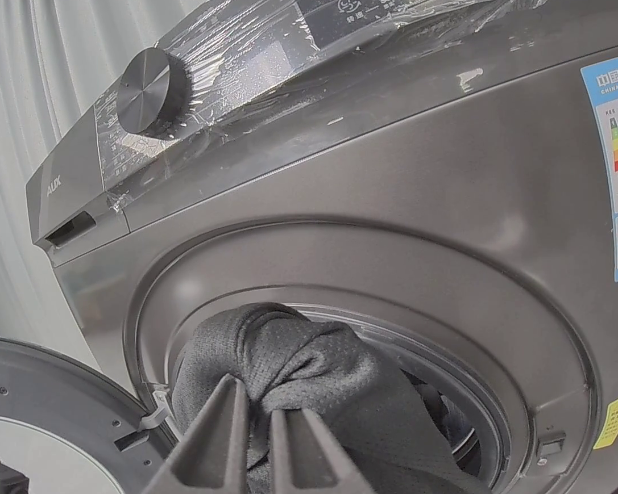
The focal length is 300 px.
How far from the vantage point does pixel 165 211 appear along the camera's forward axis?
0.196 meters

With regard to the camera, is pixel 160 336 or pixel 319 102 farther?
pixel 160 336

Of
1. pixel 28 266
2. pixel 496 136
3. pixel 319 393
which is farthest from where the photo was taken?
pixel 28 266

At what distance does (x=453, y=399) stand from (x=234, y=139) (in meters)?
0.219

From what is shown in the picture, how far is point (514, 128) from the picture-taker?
0.398 feet

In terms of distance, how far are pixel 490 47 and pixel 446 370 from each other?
0.183 meters

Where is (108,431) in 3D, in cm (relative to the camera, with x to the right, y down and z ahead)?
(-21.1, 21.5, 25.2)

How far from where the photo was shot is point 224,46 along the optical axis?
143 mm

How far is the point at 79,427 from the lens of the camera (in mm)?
235

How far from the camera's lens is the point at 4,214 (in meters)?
1.169

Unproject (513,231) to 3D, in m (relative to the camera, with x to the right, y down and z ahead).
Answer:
(0.105, -0.006, 0.138)

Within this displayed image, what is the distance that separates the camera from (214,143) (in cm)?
16.3

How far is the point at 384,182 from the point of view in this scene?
0.149 metres

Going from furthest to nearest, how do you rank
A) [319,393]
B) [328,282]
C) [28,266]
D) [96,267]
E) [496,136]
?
[28,266]
[96,267]
[328,282]
[496,136]
[319,393]

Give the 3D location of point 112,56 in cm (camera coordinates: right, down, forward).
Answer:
(-61.5, -61.6, 69.2)

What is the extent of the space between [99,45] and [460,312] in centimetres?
117.7

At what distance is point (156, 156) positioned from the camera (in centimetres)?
17.3

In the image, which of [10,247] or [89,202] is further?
[10,247]

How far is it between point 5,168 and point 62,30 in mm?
908

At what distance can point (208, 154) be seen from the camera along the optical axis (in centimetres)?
16.8

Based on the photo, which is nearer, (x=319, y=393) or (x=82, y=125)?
(x=319, y=393)

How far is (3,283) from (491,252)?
8.627 ft
